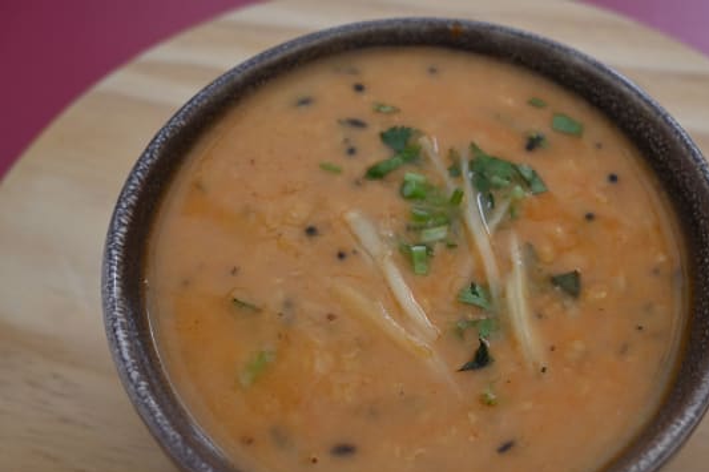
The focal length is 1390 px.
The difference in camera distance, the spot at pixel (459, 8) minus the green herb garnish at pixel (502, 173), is six centimetres.
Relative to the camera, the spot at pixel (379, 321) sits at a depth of twenty-four centimetres.
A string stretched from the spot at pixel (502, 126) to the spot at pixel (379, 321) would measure five centimetres.
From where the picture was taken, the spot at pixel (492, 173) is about twenty-six centimetres away.
